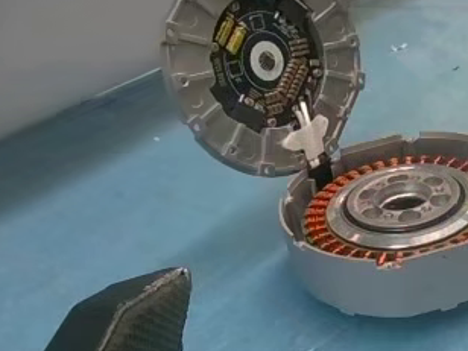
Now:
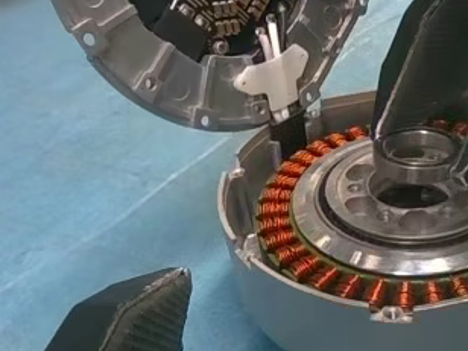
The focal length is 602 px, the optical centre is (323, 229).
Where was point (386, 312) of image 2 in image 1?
moved
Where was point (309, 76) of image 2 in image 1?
moved
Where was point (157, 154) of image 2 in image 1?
hidden
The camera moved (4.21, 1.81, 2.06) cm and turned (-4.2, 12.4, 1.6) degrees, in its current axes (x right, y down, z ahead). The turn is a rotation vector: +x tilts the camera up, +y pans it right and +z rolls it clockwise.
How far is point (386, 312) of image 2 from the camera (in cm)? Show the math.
Same point in image 1: it moved, so can't triangulate
Estimated depth ~ 11.3 cm
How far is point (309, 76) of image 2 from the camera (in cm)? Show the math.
Same point in image 1: it moved, so can't triangulate
Estimated depth ~ 15.6 cm
